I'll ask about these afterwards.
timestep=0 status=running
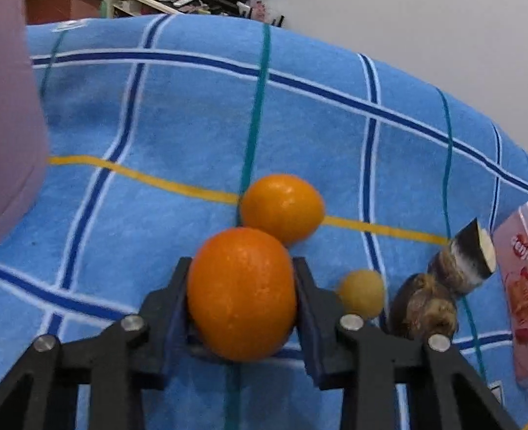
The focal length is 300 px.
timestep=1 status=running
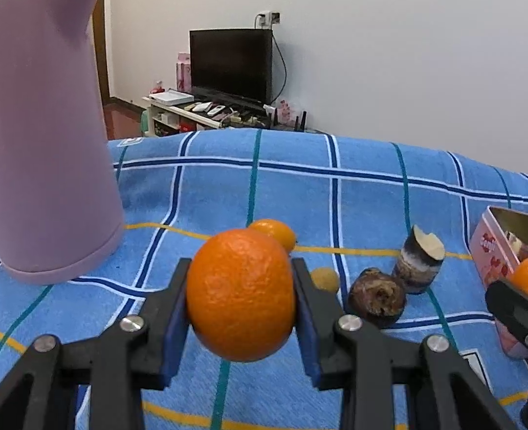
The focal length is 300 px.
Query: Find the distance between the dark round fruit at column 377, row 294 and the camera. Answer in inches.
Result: Estimated at 7.4 inches.
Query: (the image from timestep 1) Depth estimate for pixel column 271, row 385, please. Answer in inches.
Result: Approximately 5.9 inches.
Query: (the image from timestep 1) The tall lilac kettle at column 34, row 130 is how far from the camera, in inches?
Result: Roughly 5.8 inches.
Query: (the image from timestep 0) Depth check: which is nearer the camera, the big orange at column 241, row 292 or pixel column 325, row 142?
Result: That would be the big orange at column 241, row 292.
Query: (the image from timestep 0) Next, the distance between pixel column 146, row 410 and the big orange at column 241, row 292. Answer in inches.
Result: 2.4 inches
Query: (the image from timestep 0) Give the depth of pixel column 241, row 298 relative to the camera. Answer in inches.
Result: 3.4 inches or so.
